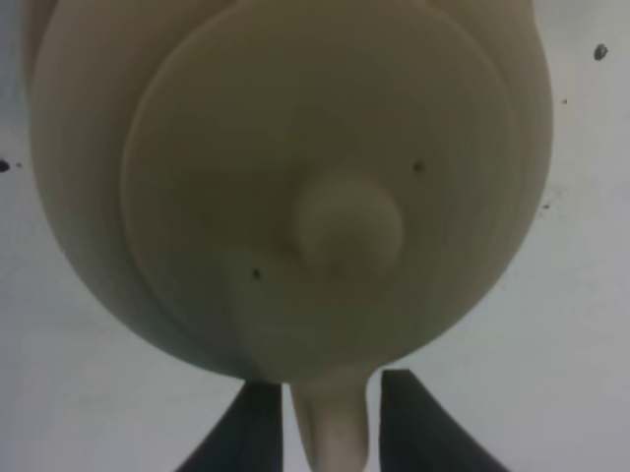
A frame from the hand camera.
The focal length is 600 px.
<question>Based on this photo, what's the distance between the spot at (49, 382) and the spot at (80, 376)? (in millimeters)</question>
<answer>That's roughly 9 mm.</answer>
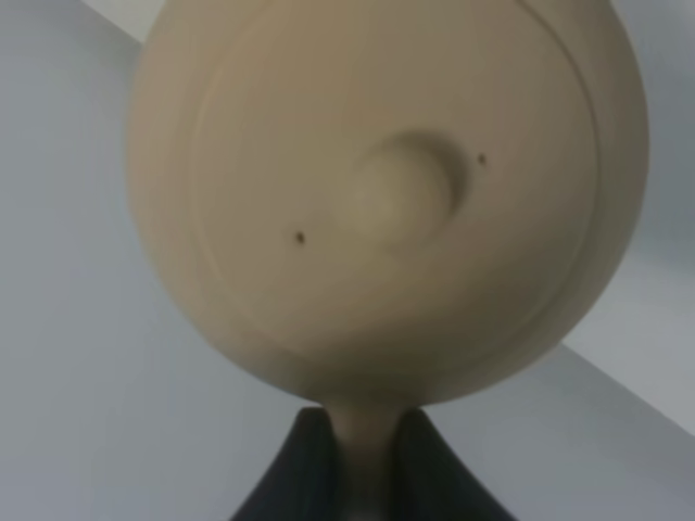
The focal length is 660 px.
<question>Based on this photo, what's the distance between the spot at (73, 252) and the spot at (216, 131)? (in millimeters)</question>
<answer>That's roughly 311 mm.</answer>
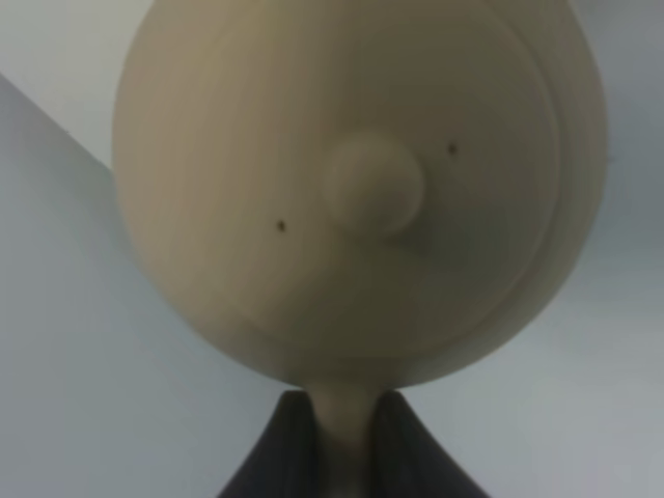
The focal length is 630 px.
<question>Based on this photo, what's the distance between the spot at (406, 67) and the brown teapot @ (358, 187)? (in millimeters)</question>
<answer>That's roughly 18 mm.</answer>
